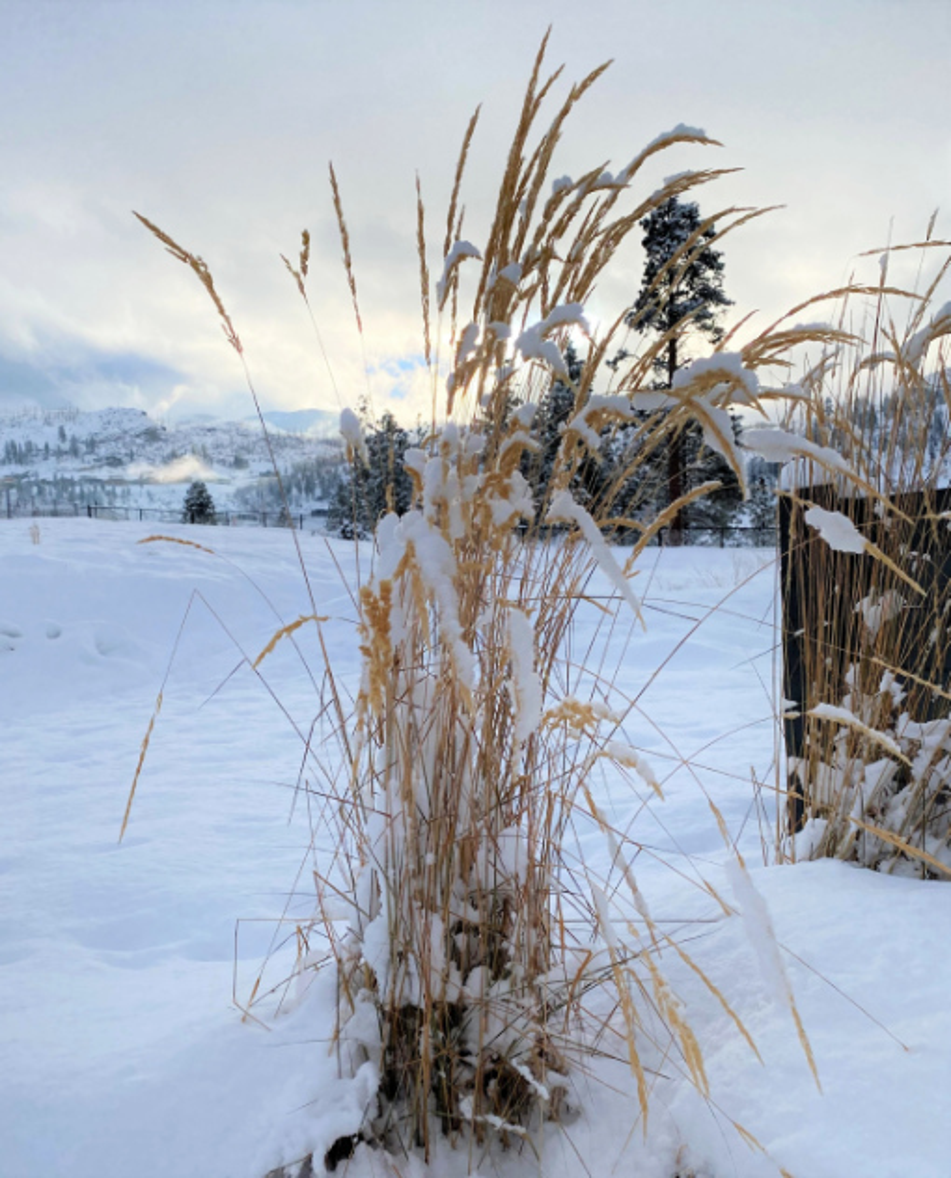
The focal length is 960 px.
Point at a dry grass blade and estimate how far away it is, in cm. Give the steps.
Location: (345, 246)
Edge pixels: (330, 164), (360, 334)
Size in pixels = sqrt((360 - 330)^2 + (334 - 164)^2) = 173 px
Physical size ≈ 23.5 cm
Distance = focal length * physical size / size in pixels = 960 * 23.5 / 173 = 130.4 cm
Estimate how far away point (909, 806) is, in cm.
167.0
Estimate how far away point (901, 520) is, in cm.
181.1
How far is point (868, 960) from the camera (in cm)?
128.5
